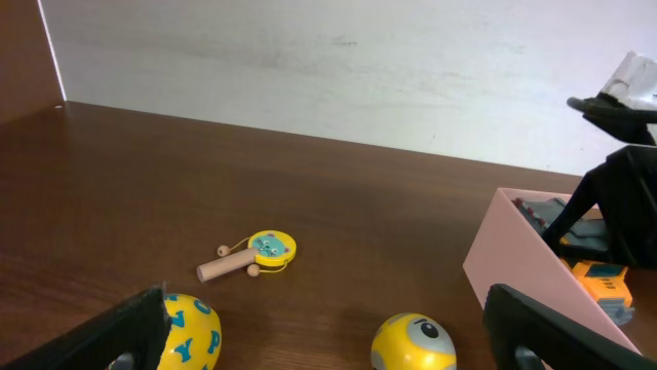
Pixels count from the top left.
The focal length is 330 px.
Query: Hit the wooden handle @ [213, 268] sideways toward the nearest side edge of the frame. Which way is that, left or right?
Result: Left
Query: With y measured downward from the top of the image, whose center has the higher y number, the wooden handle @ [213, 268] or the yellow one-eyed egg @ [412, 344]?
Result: The yellow one-eyed egg
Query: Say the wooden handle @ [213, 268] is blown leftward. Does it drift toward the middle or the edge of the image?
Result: The edge
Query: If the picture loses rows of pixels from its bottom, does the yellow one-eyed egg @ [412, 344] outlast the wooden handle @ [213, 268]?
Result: No
